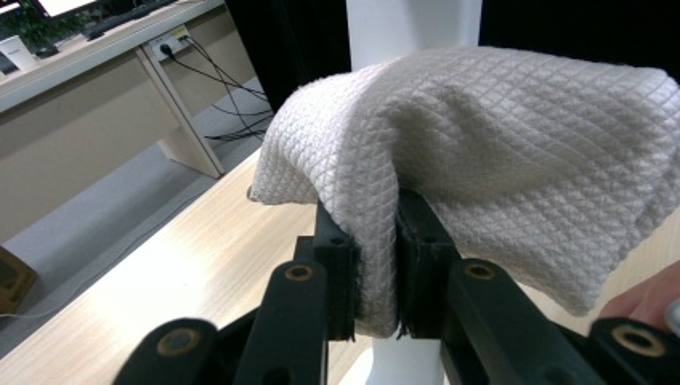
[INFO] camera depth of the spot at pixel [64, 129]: 1.251 meters
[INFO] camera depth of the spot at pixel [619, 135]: 0.074 meters
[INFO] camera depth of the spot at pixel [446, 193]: 0.096 meters
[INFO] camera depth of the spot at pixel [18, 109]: 1.140 meters
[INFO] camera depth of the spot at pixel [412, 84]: 0.078 meters
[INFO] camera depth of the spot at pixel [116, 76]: 1.329 meters
